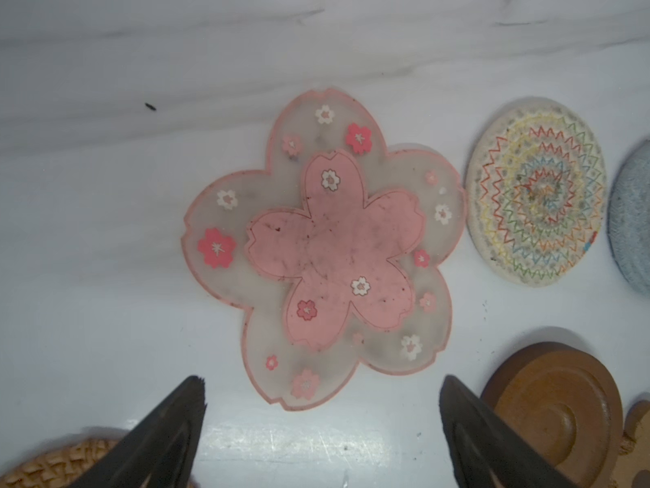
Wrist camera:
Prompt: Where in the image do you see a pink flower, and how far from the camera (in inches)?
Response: 328,249, 5.8 inches

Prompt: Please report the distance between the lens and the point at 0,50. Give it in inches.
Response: 4.4 inches

